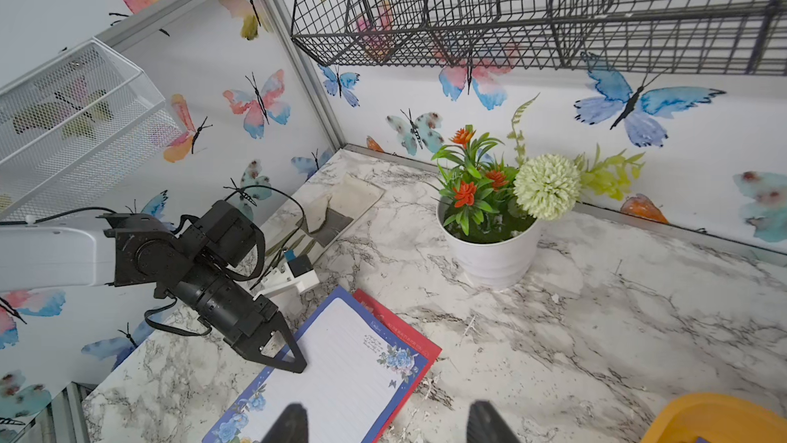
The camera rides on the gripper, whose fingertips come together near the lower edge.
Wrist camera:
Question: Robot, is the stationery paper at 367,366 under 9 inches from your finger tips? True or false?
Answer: false

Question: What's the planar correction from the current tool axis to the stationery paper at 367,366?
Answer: 0.7 inches to the left / 10.4 inches down

